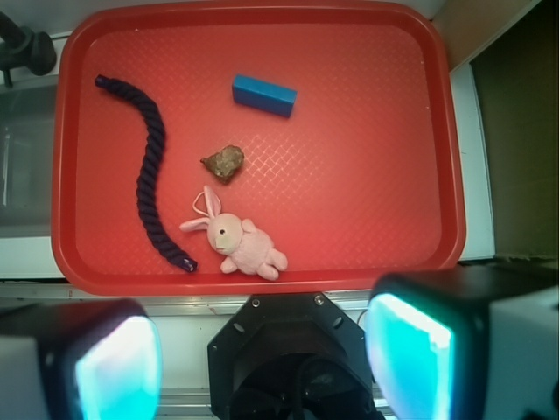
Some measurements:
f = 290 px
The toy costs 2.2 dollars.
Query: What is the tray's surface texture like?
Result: It has a fine raised crisscross pattern.
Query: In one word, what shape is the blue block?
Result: Rectangular
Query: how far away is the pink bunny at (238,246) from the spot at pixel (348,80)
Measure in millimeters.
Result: 209
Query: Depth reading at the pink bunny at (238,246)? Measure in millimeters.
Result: 261
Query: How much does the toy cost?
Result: 2.2 dollars
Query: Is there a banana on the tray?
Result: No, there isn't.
